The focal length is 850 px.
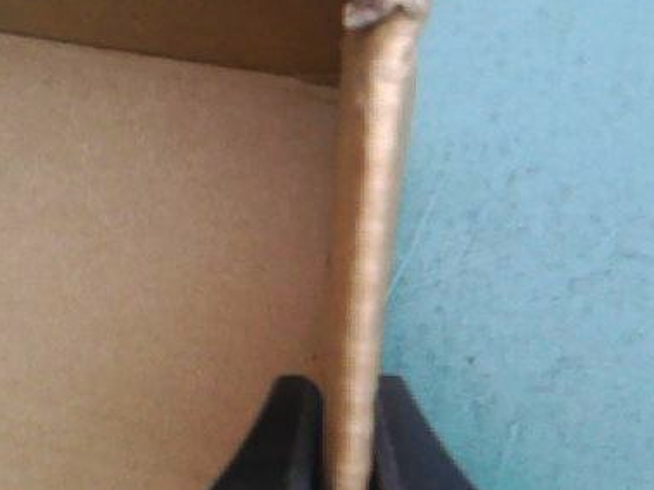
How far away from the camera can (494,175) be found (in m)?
0.198

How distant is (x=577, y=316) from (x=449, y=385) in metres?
0.033

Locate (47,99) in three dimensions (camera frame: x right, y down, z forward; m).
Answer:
(-0.061, -0.032, 0.185)

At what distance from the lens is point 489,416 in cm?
19.2

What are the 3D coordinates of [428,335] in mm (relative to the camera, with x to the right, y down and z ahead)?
(23, 21, 194)

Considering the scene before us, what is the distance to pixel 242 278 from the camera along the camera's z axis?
18.1 cm

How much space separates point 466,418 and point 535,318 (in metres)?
0.027

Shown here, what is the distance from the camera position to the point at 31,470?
0.581ft

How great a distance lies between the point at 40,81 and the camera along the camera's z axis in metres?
0.185

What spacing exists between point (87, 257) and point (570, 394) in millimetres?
110

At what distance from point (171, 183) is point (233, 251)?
20mm

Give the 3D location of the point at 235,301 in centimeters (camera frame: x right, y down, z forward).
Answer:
(-1.9, 1.2, 18.0)

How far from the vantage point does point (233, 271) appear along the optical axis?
181 mm

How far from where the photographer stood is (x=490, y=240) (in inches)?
7.73

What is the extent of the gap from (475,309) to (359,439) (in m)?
0.102

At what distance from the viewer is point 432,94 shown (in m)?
0.201

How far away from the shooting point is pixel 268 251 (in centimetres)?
18.1

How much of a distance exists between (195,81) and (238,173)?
0.073ft
